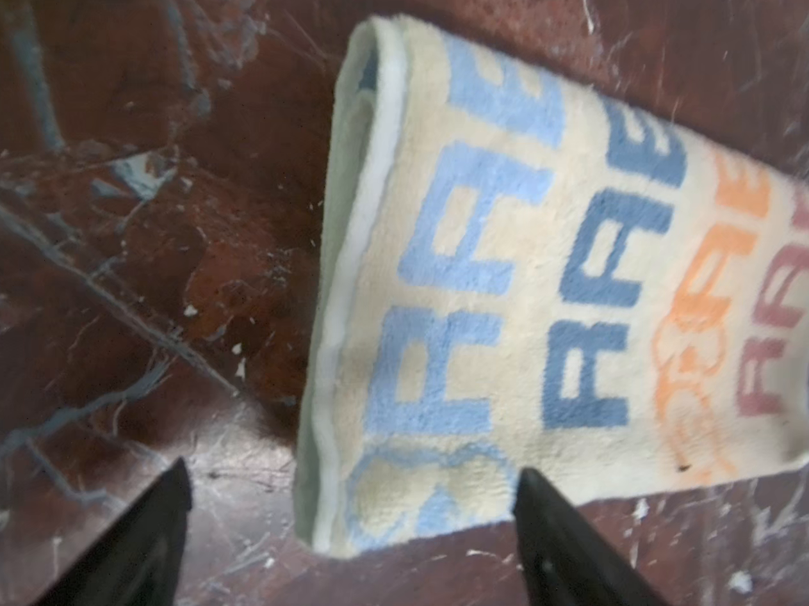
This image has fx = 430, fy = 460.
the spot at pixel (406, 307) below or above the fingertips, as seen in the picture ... above
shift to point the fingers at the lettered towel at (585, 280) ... right: 75 mm, up: 18 mm
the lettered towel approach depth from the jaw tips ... 55 mm
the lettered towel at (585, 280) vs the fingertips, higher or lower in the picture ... higher
